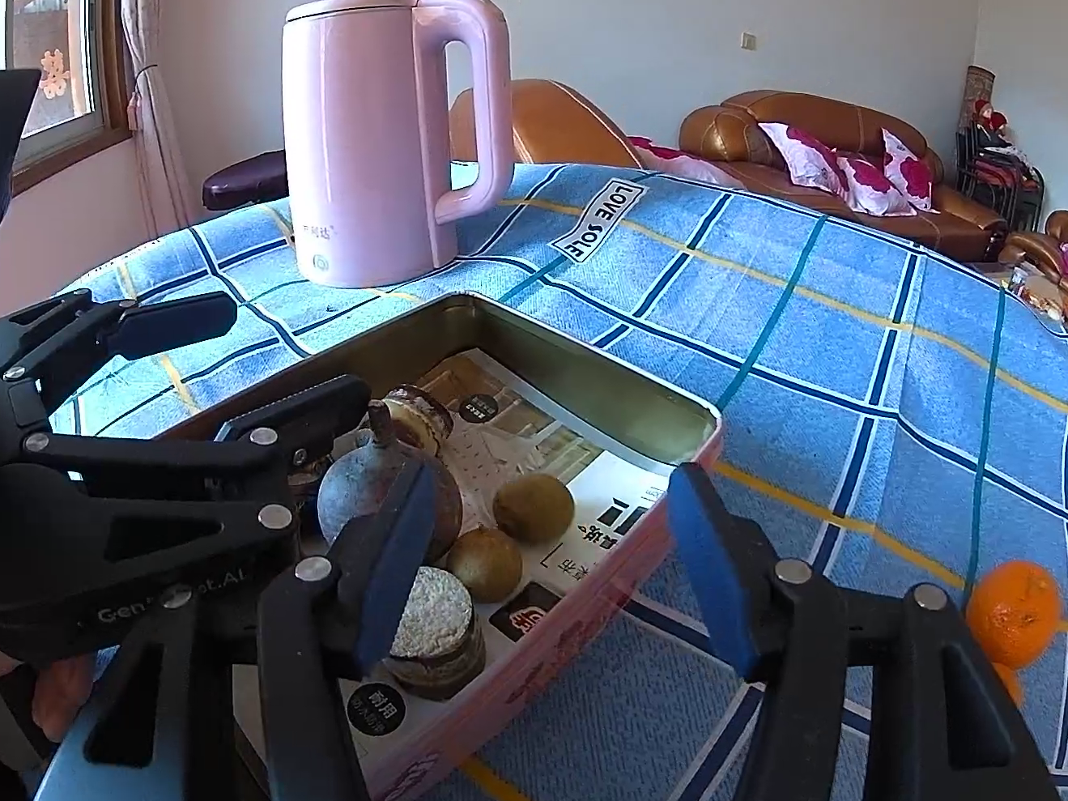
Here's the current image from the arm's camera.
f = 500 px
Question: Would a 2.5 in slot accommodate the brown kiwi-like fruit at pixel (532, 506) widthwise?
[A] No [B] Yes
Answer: B

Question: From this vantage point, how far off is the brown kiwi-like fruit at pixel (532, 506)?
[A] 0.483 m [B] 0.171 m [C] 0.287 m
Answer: B

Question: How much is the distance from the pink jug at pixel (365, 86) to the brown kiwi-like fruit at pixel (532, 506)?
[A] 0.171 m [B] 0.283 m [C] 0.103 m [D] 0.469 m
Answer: B

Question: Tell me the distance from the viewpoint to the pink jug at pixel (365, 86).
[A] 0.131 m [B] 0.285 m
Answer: B

